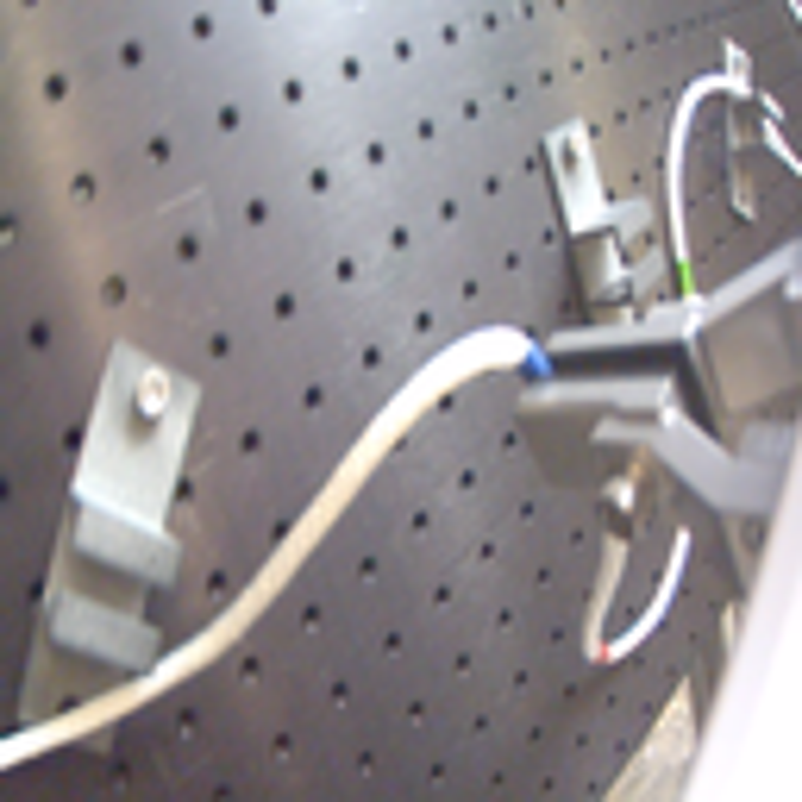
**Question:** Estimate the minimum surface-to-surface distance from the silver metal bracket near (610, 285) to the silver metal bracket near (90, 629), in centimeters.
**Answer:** about 16 cm

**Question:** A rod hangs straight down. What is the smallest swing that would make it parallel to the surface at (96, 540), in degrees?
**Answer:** about 89°

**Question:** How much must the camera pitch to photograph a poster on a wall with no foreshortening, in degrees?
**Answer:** about 56°

